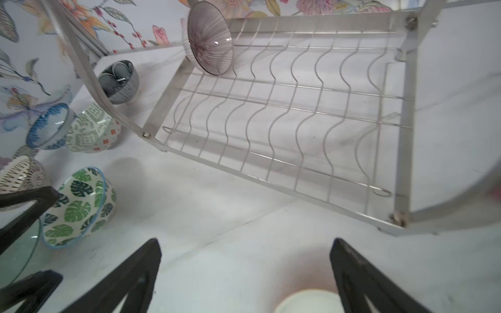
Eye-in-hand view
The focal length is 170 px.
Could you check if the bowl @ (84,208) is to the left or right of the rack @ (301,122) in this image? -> left
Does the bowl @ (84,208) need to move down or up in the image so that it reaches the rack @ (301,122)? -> up
